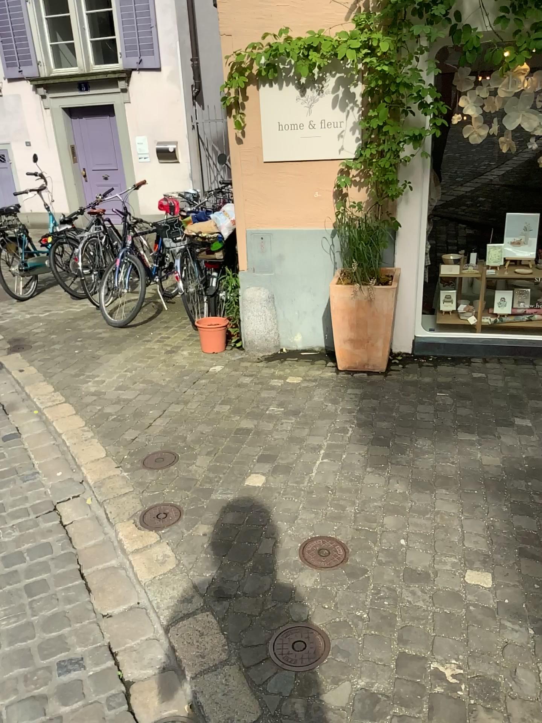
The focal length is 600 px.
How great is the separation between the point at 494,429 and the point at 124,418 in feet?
6.73

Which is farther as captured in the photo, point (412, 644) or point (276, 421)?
point (276, 421)

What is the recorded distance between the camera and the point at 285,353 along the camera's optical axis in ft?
14.8

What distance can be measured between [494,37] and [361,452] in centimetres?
244

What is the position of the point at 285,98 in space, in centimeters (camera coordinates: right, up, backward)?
(10, 162, -382)

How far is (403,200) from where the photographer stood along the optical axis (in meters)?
3.91

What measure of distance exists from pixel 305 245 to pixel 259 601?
2.71 m

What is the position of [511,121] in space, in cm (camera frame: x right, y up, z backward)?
(149, 143, -370)

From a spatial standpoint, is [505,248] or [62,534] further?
[505,248]

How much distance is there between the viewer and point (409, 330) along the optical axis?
14.0 feet

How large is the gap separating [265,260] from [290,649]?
116 inches

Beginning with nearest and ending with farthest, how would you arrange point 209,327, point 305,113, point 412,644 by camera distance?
point 412,644 → point 305,113 → point 209,327

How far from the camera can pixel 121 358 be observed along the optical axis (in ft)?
14.7

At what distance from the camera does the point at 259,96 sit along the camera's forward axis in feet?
12.6

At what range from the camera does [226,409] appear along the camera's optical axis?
354 centimetres

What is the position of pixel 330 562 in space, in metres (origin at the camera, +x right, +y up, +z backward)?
(0.22, -0.76, -2.18)

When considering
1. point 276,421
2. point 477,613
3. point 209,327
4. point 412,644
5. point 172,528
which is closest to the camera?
point 412,644

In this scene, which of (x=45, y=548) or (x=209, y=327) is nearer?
(x=45, y=548)

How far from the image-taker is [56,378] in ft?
13.8

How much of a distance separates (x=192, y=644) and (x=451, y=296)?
3398 mm

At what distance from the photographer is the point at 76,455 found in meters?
3.16

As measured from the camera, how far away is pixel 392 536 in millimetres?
2320

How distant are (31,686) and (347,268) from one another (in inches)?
108
